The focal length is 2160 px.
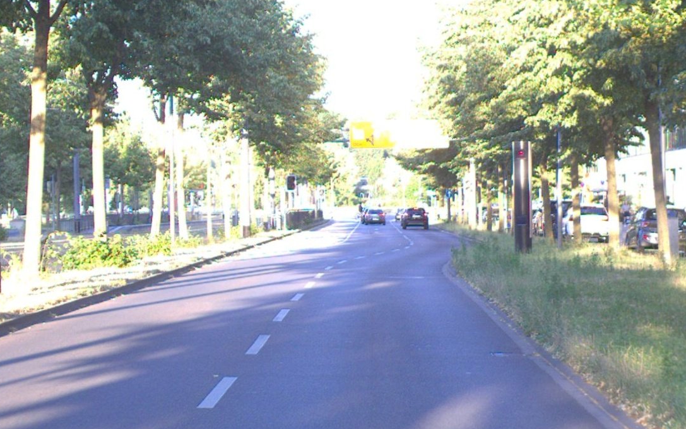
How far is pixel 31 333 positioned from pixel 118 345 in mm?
1971

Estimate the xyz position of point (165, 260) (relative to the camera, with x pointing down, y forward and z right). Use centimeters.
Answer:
(98, 4638, -381)

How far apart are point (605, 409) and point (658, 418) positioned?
1.17 m

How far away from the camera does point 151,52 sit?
46.5 m

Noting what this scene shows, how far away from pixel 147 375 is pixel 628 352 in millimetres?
4319

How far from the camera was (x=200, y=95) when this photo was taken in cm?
6581

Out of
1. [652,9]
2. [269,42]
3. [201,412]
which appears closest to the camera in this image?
[201,412]

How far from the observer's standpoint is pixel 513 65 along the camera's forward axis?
5390 cm

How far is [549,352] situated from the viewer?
2233cm

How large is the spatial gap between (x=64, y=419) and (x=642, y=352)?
6.16 metres

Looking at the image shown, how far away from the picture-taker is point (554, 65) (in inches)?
2102

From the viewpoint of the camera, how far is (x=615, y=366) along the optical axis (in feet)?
60.9

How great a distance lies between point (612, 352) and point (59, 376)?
194 inches

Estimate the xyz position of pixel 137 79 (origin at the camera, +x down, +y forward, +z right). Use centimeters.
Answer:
(-290, 4716, -448)

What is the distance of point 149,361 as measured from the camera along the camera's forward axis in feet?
67.0

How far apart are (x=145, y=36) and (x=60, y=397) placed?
29329 millimetres

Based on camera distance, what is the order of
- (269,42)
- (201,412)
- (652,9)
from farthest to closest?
(269,42), (652,9), (201,412)

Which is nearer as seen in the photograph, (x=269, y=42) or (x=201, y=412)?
(x=201, y=412)

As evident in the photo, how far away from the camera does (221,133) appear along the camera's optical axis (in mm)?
76921

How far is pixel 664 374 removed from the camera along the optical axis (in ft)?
55.0

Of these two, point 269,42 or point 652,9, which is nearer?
point 652,9

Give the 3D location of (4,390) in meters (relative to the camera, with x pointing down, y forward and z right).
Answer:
(1.40, 17.47, -2.72)
